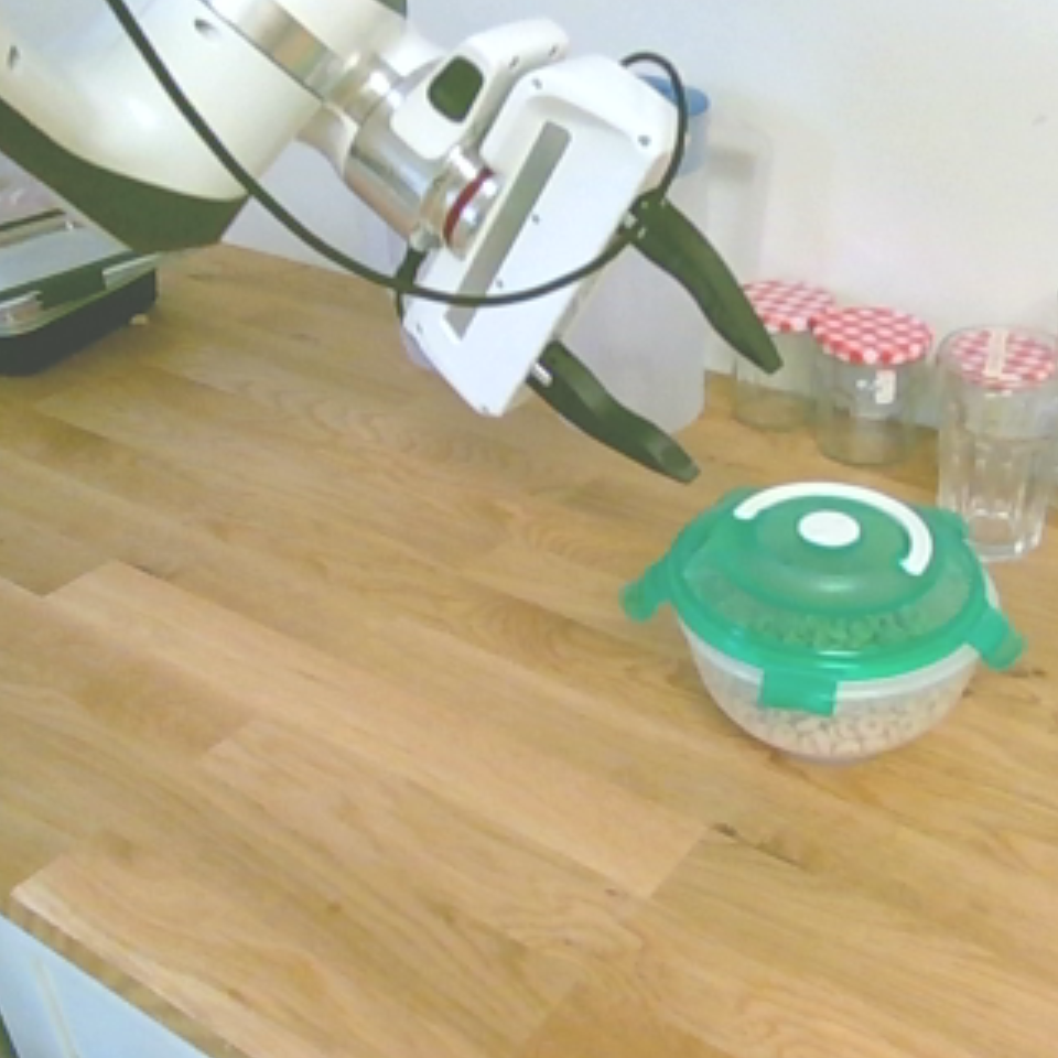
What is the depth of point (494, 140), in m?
0.605
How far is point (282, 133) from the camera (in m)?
0.576
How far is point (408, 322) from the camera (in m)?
0.696
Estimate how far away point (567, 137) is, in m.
0.596
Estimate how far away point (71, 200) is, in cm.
53.4
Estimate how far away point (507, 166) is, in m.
0.619
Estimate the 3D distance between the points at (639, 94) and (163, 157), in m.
0.208
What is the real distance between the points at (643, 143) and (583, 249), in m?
0.065
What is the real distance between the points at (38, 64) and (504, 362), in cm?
25.6
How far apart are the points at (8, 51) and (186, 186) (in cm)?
9.9
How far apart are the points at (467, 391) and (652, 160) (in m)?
0.177
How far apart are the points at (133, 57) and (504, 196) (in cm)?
17.2
